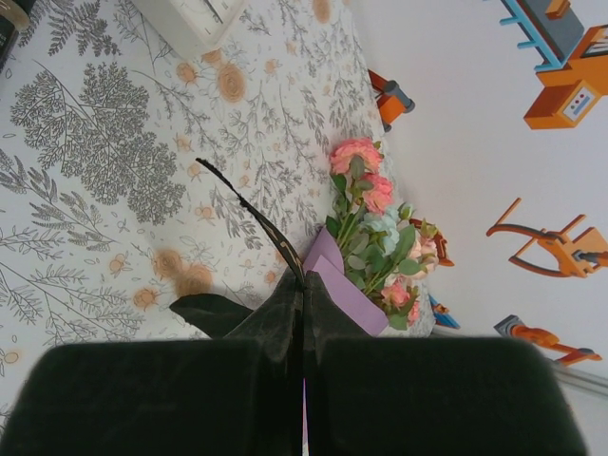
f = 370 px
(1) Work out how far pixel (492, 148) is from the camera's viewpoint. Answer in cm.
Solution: Approximately 61.9 centimeters.
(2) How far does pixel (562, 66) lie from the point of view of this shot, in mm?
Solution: Roughly 488 millimeters.
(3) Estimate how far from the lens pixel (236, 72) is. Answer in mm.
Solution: Roughly 405 millimeters from the viewpoint.
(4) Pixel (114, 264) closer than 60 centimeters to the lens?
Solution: yep
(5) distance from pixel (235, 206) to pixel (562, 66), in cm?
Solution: I'd say 46.8 centimeters.
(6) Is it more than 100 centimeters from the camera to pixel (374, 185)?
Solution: nope
